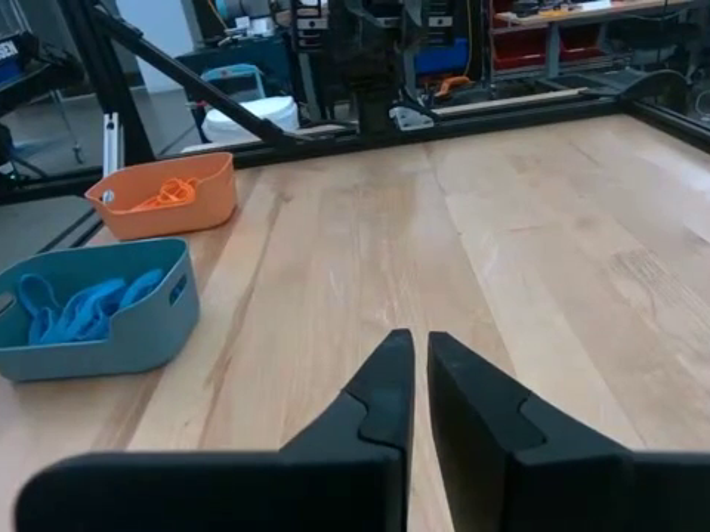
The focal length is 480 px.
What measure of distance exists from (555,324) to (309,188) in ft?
1.249

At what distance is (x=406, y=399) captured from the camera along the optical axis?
0.239 feet

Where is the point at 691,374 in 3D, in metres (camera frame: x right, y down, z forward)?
(0.190, 0.061, 0.260)

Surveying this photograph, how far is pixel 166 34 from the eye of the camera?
4438 millimetres

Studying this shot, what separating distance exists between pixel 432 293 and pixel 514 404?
0.991ft

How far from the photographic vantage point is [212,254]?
49.2cm

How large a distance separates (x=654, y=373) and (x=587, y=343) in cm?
4.1

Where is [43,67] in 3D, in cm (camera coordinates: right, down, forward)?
(-47.4, -30.3, 74.7)

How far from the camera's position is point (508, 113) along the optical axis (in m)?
0.712

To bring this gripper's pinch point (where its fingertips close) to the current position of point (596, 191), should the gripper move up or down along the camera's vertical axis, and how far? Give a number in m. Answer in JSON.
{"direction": "up", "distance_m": 0.095}

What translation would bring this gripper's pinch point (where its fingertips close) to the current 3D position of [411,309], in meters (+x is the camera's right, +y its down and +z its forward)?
(0.028, 0.013, 0.249)

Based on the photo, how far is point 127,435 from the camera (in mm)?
294

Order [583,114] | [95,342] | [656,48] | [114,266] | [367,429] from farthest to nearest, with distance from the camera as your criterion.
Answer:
[656,48], [583,114], [114,266], [95,342], [367,429]

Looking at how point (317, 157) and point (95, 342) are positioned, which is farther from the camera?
point (317, 157)

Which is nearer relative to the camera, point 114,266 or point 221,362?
point 221,362

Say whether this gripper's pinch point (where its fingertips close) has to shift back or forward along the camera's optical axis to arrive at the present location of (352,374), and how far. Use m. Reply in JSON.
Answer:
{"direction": "forward", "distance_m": 0.200}

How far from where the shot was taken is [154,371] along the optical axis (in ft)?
1.125

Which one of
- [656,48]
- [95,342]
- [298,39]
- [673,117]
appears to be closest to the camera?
[95,342]

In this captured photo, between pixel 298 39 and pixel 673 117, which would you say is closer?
pixel 298 39

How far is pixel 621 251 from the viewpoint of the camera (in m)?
0.377

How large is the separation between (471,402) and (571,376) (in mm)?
236

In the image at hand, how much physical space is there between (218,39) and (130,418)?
9.646 ft

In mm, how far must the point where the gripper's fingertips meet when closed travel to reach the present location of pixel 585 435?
49

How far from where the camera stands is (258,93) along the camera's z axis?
265.6cm

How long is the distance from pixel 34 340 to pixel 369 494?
42.6cm

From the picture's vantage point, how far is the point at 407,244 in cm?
44.6

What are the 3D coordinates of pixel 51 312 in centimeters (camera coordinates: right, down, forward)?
(-24.3, 3.7, 39.1)
